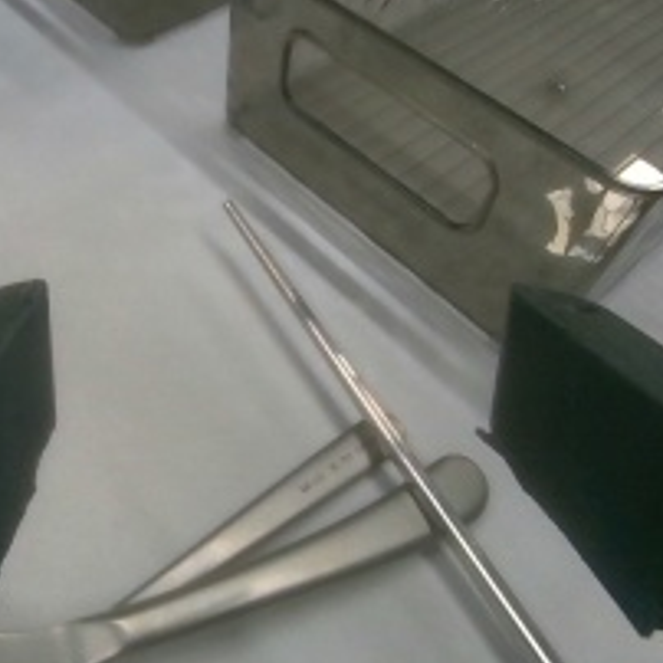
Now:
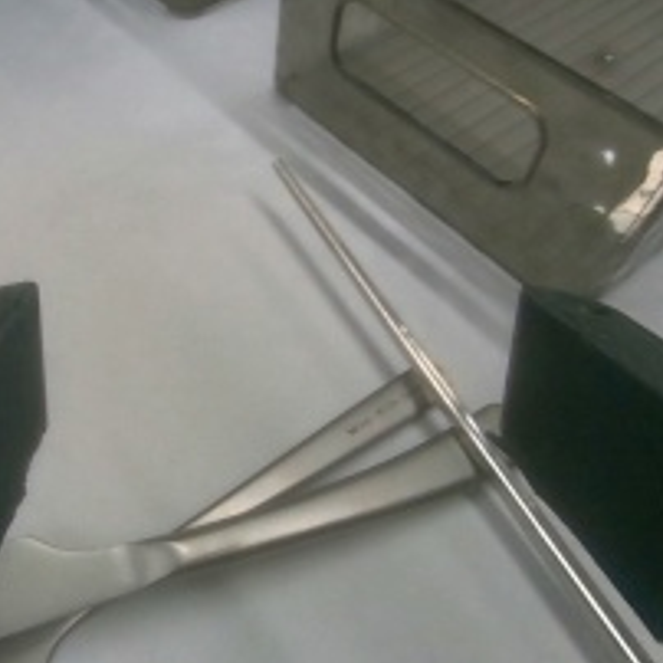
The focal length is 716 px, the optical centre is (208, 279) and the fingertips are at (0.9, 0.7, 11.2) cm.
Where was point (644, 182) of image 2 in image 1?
[595, 227]
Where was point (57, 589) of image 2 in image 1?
out of view
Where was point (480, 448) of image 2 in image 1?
[435, 503]
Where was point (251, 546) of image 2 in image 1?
[199, 619]
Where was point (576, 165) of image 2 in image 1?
[527, 210]
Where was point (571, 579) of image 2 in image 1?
[528, 640]
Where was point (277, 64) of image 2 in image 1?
[228, 94]
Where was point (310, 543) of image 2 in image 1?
[261, 612]
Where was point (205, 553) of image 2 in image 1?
[151, 629]
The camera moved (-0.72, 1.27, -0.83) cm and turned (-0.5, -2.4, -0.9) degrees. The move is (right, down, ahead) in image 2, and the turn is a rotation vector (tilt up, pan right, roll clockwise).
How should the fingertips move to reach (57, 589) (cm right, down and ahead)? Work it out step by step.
In image 1: out of view, so can't triangulate
Estimated depth ~ 16.4 cm
Right of the camera = (x - centre x) * depth / focal length = (57 - 208) * 16.4 / 716 = -3.5 cm
Down from the camera = (y - centre y) * depth / focal length = (589 - 279) * 16.4 / 716 = 7.1 cm
Offset = (right, down, depth) - fingertips = (-3.5, 7.1, 16.4) - (0.9, 0.7, 11.2) = (-4.4, 6.4, 5.2) cm
Between the fingers? no
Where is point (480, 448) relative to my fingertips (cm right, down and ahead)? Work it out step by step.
In image 1: (435, 503)
Lens distortion: small
Corrected for the turn = (435, 503) rotated by (0.5, 2.4, 0.9) degrees = (464, 503)
Shift in y = 503 - 448 = 55 px
Pixels from centre = 503 - 279 = 224 px
Depth = (focal length * move down - pixels from centre * move ahead) / shift = (716 * 1.27 - 224 * (-0.83)) / 55 = (909.32 - (-185.92)) / 55 = 1095.24 / 55 = 19.9 cm
Right of the camera = (x - centre x) * depth / focal length = (480 - 208) * 19.9 / 716 = 7.6 cm
Down from the camera = (y - centre y) * depth / focal length = (448 - 279) * 19.9 / 716 = 4.7 cm
Offset = (right, down, depth) - fingertips = (7.6, 4.7, 19.9) - (0.9, 0.7, 11.2) = (6.7, 4.0, 8.7) cm
Between the fingers? no
